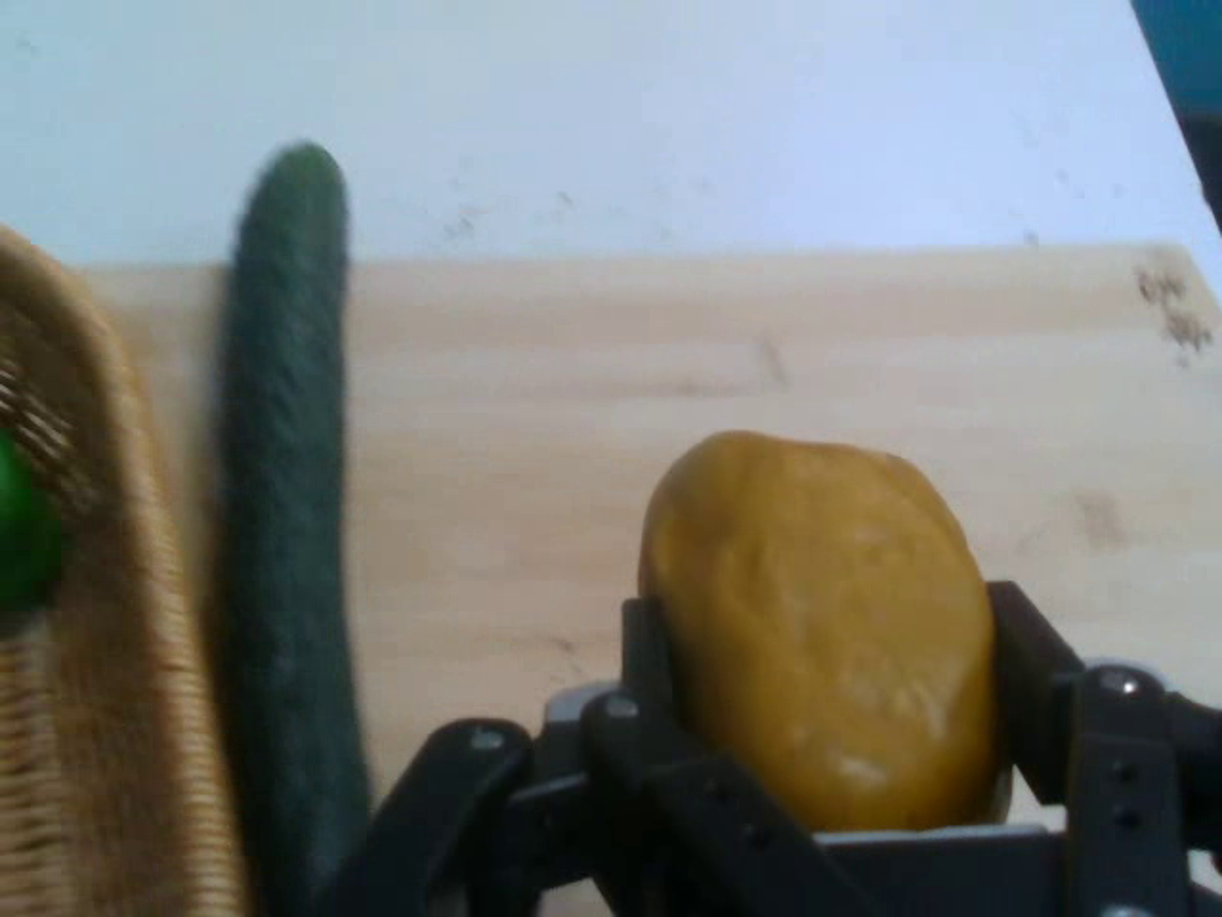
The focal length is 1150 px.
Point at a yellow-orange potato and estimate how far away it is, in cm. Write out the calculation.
Pixel: (823, 623)
Edge pixels: (670, 634), (992, 627)
Size in pixels = √((992 − 670)² + (634 − 627)²) = 322 px
Physical size ≈ 4.4 cm
Depth = focal length × physical size / size in pixels = 1150 × 4.4 / 322 = 15.7 cm
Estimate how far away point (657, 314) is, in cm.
41.1
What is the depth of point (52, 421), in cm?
31.9
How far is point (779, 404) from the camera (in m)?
0.391
